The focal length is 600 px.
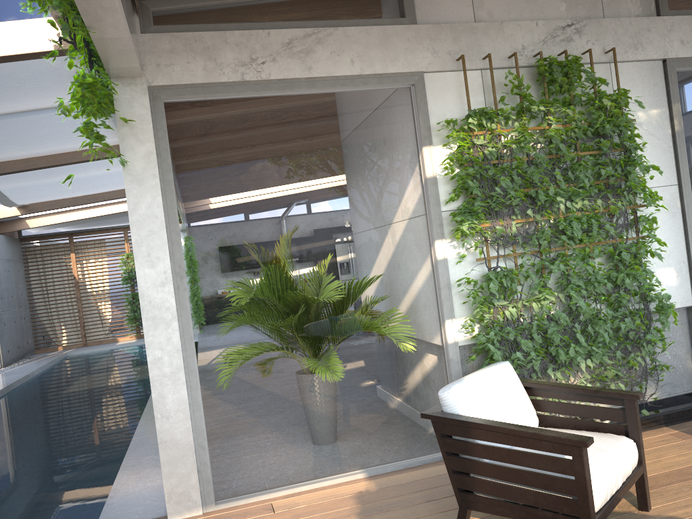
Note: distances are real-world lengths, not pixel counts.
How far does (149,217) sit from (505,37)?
2.75 m

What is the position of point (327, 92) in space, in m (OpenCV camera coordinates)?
(-0.12, -1.11, 4.00)

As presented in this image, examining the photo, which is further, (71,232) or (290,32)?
(71,232)

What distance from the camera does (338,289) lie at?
3.98 meters

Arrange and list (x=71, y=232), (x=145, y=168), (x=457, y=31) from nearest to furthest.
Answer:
(x=145, y=168), (x=457, y=31), (x=71, y=232)

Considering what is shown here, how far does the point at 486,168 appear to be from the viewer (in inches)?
157

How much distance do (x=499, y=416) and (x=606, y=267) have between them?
1.71 metres

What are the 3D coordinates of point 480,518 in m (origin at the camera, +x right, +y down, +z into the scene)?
(0.71, 1.36, 3.15)

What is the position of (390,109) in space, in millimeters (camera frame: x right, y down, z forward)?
(308, -1030, 4104)

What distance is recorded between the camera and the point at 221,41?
149 inches

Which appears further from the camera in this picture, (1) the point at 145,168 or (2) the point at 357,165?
(2) the point at 357,165

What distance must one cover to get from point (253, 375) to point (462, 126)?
7.06 ft

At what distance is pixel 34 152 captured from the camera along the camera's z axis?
8.25 metres

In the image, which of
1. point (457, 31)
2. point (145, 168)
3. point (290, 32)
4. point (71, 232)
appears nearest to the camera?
point (145, 168)

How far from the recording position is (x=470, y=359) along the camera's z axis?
4028 mm

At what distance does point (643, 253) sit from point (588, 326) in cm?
65

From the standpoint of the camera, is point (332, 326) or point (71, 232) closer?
point (332, 326)

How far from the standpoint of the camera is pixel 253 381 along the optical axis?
383 centimetres

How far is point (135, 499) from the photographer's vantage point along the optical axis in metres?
4.17

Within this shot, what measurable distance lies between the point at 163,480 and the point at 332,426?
3.57ft

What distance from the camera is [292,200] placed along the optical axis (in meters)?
3.92

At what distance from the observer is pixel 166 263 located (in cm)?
367

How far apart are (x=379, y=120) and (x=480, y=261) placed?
1.20m
